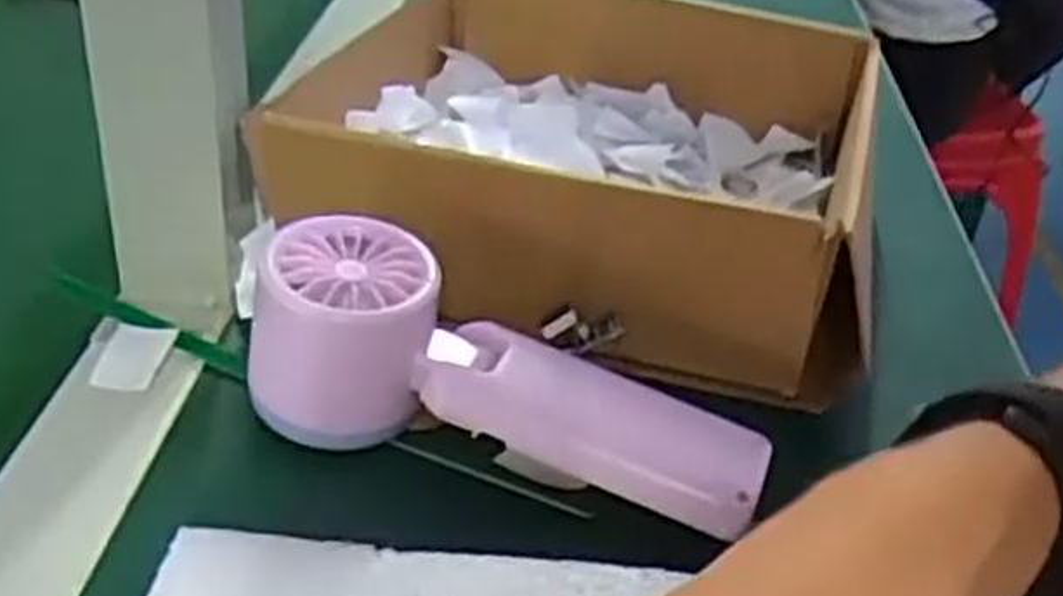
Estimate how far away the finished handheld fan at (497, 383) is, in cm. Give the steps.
Edges: (250, 327), (770, 442)
Physical span ≈ 16.6 cm
Span in the image = √((770 − 250)² + (442 − 327)²) = 533 px
Focal length ≈ 1190 px
Distance = focal length × physical span ÷ span in the image = 1190 × 16.6 ÷ 533 = 37.1 cm
